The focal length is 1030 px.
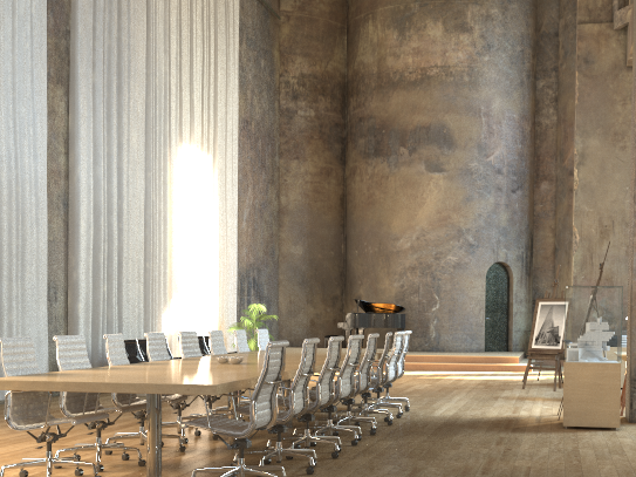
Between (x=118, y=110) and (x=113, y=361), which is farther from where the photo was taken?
(x=118, y=110)

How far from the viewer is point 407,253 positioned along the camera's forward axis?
25.9 metres

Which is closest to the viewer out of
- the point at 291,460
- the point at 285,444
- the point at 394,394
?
the point at 291,460

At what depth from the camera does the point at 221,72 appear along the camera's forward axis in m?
22.1

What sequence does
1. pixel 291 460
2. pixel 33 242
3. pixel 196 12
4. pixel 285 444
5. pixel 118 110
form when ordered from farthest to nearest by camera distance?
pixel 196 12, pixel 118 110, pixel 33 242, pixel 285 444, pixel 291 460

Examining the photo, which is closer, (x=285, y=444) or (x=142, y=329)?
(x=285, y=444)

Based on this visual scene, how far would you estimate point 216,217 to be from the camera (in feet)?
70.4

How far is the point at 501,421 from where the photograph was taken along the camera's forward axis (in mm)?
11671

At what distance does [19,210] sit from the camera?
13748 mm

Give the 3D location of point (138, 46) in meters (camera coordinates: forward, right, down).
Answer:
(17.90, -3.00, -3.18)

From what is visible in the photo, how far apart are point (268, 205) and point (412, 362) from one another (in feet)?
18.6

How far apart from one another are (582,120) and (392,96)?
829cm

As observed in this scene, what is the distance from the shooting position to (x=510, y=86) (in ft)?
86.8

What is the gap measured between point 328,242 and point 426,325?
3750mm

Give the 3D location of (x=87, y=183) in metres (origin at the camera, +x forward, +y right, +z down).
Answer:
(15.79, -3.46, -0.80)

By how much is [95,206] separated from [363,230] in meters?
11.7

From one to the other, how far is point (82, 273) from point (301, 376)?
8485 mm

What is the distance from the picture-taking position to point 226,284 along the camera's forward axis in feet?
72.5

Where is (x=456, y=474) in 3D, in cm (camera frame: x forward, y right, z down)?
(765, 105, 178)

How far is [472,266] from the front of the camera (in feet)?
84.3

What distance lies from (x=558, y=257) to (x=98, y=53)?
14469mm

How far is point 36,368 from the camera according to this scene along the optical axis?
7.48m

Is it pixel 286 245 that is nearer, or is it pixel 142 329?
pixel 142 329
